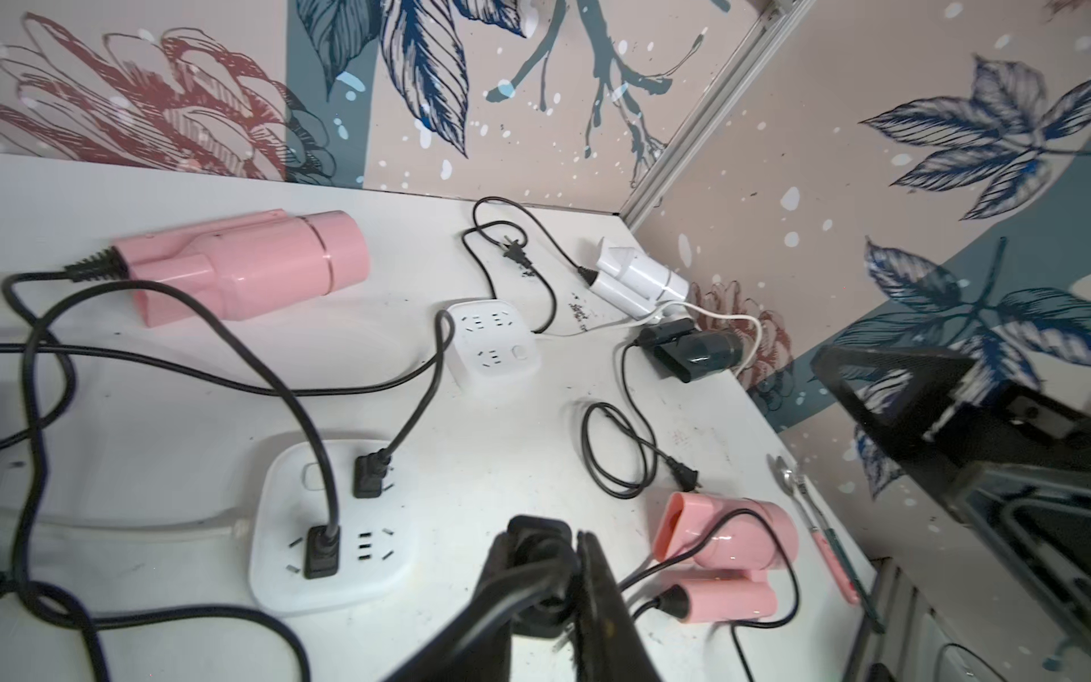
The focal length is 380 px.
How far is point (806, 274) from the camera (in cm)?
62.7
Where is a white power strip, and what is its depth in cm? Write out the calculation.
Location: (494, 358)
Edge pixels: (474, 301), (503, 385)
Size in pixels = √((503 − 474)² + (385 − 301)²) = 89 px
True size ≈ 9.7 cm
Distance from the camera = focal length × true size ÷ size in pixels = 380 × 9.7 ÷ 89 = 41.4 cm
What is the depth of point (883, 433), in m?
0.22
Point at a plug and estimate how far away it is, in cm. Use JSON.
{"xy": [369, 470], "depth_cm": 26.0}
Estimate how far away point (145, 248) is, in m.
0.28
